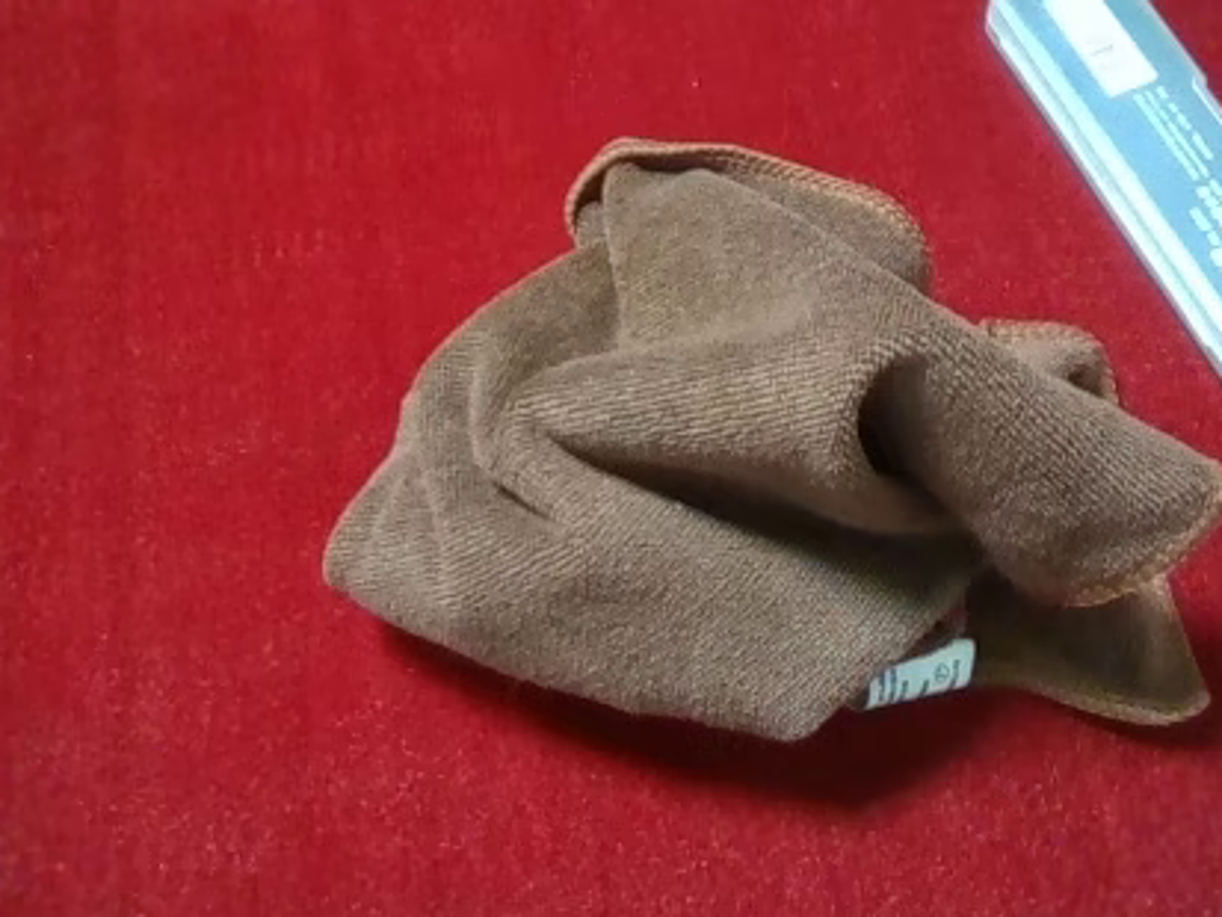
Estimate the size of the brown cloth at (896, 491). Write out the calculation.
Real size ≈ 14.9 cm
Endpoints: (433, 356), (1166, 570)
Size in the image = sqrt((1166 - 433)^2 + (570 - 356)^2) = 764 px
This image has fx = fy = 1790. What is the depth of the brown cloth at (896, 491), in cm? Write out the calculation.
Distance = focal length * real size / size in the image = 1790 * 14.9 / 764 = 34.9 cm
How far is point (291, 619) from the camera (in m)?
0.407
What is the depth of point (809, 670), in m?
0.347
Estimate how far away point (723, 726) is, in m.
0.354
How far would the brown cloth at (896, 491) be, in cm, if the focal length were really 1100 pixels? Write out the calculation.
Distance = focal length * real size / size in the image = 1100 * 14.9 / 764 = 21.5 cm
